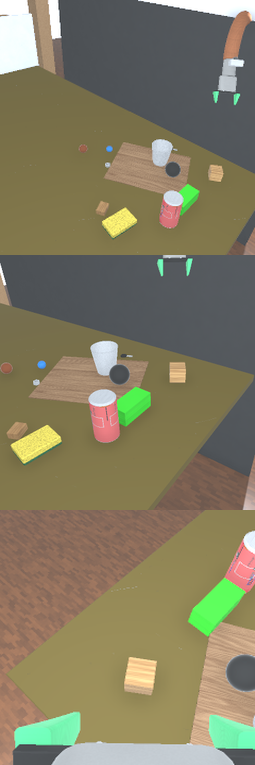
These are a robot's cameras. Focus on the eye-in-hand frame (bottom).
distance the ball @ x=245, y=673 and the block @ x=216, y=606 about 5.8 inches
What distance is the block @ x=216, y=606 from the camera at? about 18.9 inches
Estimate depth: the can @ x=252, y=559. about 18.1 inches
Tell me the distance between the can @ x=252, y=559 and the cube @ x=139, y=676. about 12.1 inches
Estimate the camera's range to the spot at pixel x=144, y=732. about 16.5 inches
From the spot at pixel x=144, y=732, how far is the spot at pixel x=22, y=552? about 62.2 inches
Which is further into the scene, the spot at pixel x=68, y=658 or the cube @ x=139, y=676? the spot at pixel x=68, y=658
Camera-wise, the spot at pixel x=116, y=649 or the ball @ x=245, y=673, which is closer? the ball @ x=245, y=673
